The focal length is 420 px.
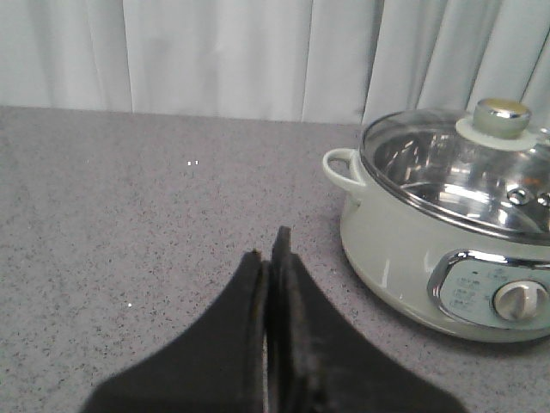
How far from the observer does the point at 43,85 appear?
0.754m

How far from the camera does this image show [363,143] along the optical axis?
42.9 cm

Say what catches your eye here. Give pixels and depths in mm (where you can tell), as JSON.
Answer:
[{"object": "glass lid", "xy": [464, 172]}, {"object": "pot", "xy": [447, 249], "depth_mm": 334}, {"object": "round knob", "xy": [501, 119], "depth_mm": 366}]

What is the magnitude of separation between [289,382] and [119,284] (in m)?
0.398

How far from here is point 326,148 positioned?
2.334 ft

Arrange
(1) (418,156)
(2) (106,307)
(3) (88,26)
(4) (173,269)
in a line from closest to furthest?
(2) (106,307), (4) (173,269), (1) (418,156), (3) (88,26)

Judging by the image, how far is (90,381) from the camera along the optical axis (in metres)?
0.343

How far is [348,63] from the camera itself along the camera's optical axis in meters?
0.736

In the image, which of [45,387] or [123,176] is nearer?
[45,387]

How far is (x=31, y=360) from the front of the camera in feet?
1.165

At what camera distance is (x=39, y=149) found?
65.3 centimetres

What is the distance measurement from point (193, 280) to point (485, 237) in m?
0.278

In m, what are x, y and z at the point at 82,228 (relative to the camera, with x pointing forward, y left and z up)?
(0.502, 0.228, -0.048)

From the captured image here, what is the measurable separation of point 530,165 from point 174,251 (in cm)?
40.2

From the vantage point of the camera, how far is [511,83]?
76.1 cm

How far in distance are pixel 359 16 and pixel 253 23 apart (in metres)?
0.175

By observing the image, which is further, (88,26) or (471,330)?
(88,26)

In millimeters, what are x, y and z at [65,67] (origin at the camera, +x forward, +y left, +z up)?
(736, 363, 207)
